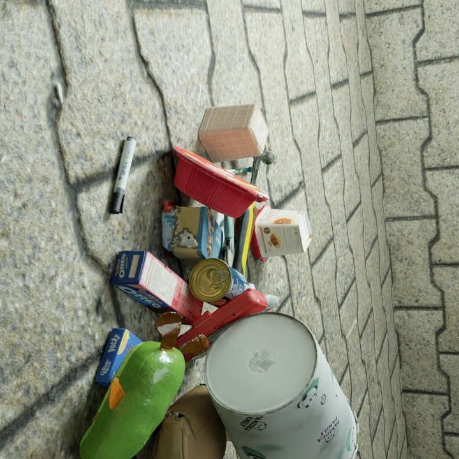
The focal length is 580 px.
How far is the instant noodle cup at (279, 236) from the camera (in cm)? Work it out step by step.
Opposite edges: (254, 232), (311, 232)
Physical size across the line of sight ≈ 13.5 cm
Size in the image = 311 - 254 = 57 px
Distance from the camera = focal length · physical size / size in the image = 580 · 13.5 / 57 = 137.4 cm
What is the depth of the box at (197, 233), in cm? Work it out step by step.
Opposite edges: (191, 206), (191, 268)
Physical size across the line of sight ≈ 11.1 cm
Size in the image = 268 - 206 = 62 px
Distance from the camera = focal length · physical size / size in the image = 580 · 11.1 / 62 = 103.8 cm
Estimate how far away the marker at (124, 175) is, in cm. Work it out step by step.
Opposite edges: (131, 136), (114, 214)
Physical size across the line of sight ≈ 12.2 cm
Size in the image = √((131 - 114)² + (214 - 136)²) = 80 px
Distance from the camera = focal length · physical size / size in the image = 580 · 12.2 / 80 = 88.5 cm
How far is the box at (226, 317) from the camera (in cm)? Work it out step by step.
Opposite edges: (178, 349), (261, 293)
Physical size across the line of sight ≈ 17.6 cm
Size in the image = √((261 - 178)² + (349 - 293)²) = 100 px
Distance from the camera = focal length · physical size / size in the image = 580 · 17.6 / 100 = 102.1 cm
